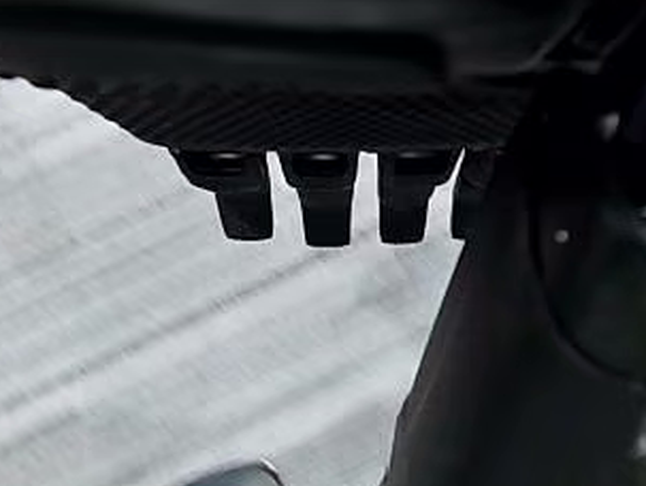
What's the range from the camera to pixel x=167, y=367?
Roughly 60.8 cm.
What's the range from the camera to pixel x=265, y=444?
Roughly 58.8 cm.
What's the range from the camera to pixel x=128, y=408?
Roughly 60.0 cm.
